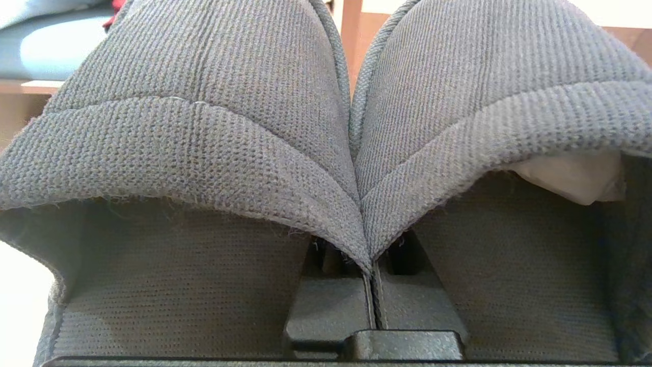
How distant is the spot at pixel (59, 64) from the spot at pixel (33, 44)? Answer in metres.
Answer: 0.049 m
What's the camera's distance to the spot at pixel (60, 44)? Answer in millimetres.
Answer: 650 mm
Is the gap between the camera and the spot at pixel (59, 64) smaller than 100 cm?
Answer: Yep
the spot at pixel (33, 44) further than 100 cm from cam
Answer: Nope
